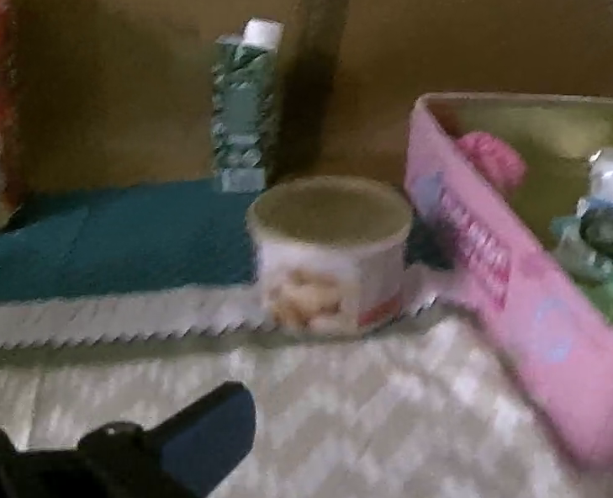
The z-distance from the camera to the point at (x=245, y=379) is 0.291 m.
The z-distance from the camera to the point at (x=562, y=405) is 0.245 m.
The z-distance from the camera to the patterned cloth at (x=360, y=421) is 0.267 m.
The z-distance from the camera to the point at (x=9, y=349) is 0.305 m.
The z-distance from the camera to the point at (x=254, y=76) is 0.459 m.
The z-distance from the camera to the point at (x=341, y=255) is 0.297 m.
